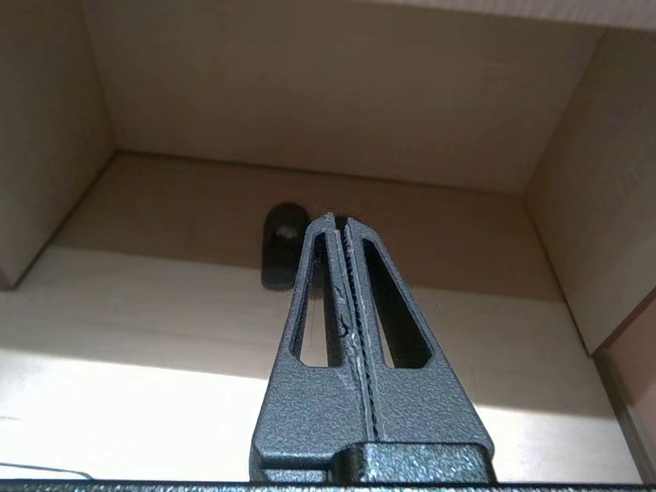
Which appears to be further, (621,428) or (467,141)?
(467,141)

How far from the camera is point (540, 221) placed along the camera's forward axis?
1.141m

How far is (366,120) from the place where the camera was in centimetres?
113.3

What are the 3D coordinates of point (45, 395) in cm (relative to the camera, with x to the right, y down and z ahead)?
(-48.8, 25.9, 72.5)

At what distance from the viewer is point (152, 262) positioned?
0.957 meters

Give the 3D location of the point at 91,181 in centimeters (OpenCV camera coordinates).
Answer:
(-62.1, -16.9, 111.6)

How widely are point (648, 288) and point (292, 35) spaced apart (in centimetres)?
87.1

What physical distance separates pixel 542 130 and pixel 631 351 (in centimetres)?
57.8

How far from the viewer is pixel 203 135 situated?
1.184 metres

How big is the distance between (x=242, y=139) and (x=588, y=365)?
0.962 meters

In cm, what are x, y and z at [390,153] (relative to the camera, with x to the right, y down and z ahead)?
(16.4, -24.9, 119.1)

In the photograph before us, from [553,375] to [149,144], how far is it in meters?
1.133

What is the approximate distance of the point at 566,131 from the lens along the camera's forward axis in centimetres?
105.2

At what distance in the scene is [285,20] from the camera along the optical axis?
0.986m

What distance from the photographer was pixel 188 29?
1.005 metres

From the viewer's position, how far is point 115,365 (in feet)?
2.549

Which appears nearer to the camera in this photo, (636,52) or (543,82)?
(636,52)

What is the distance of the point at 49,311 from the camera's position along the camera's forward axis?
0.843 meters

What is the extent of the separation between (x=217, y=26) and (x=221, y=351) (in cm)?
73.1

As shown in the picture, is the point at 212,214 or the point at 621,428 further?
the point at 212,214

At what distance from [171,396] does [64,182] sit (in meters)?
0.591
